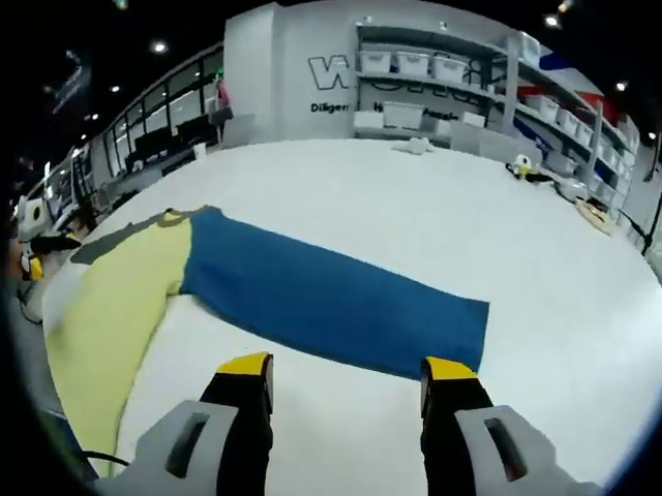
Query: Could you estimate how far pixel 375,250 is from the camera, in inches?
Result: About 10 in.
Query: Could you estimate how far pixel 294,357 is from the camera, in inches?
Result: About 6 in.
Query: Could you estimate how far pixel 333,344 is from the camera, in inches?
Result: About 6 in.
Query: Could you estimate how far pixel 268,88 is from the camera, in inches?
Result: About 72 in.
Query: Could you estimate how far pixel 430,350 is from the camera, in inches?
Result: About 6 in.
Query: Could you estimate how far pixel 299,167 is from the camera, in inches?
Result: About 20 in.
